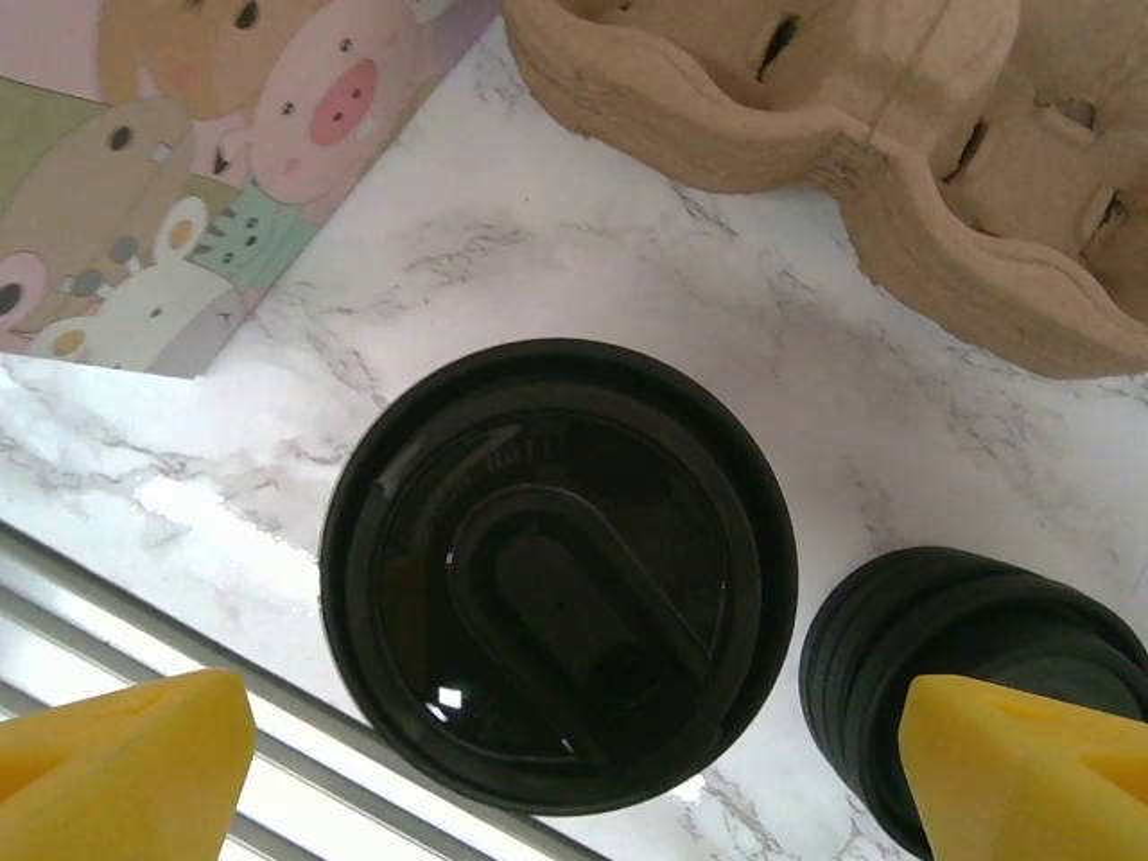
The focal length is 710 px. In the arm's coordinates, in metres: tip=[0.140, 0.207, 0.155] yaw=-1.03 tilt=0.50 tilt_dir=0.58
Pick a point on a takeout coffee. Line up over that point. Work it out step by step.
Takeout coffee: pixel (558, 576)
Spot straight below the gripper: (580, 657)
Offset right in the picture: about -0.004 m
Offset up in the picture: about 0.013 m
Picture right, in the arm's axes = (cos(yaw), sin(yaw)) = (cos(-1.03), sin(-1.03)) = (0.515, -0.857)
Picture up, in the arm's axes = (-sin(yaw), cos(yaw)) = (0.857, 0.515)
Move = offset right * picture right + offset up * picture up = -0.004 * (0.515, -0.857) + 0.013 * (0.857, 0.515) = (0.009, 0.010) m
Goal = tip + move = (0.140, 0.207) + (0.009, 0.010) = (0.149, 0.217) m
Distance to move = sqrt(0.009^2 + 0.010^2) = 0.013 m
Already lined up (within 0.02 m)? 0.013 < 0.02, so yes
